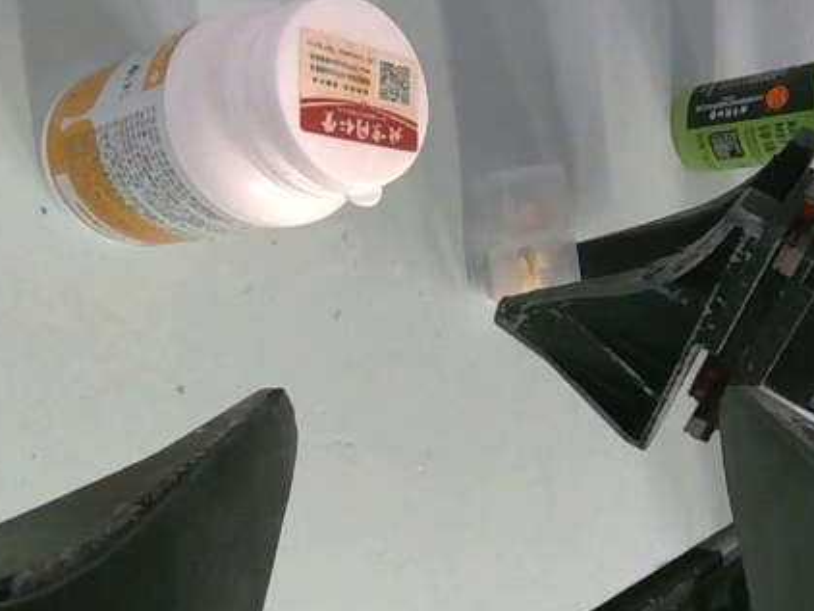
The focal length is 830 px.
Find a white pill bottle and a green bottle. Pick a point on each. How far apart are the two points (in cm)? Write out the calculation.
White pill bottle: at (253, 124), depth ≈ 16.1 cm
Green bottle: at (741, 114), depth ≈ 43.7 cm
Offset across the image ≈ 18.2 cm
Depth offset = 43.7 − 16.1 = 27.6 cm
Total distance = √(offset across the image² + depth offset²) = √(18.2² + 27.6²) = 33.1 cm
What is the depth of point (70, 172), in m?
0.207
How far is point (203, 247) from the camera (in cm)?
25.3
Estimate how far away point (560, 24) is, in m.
0.390
